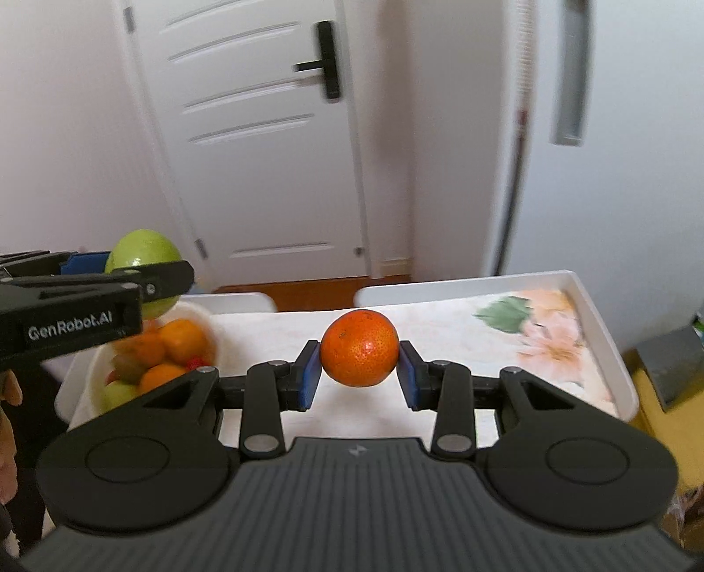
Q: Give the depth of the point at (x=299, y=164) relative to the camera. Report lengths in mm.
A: 1168
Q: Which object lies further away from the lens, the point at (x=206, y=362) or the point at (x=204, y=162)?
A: point at (x=204, y=162)
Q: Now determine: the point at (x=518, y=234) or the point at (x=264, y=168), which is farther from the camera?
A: point at (x=264, y=168)
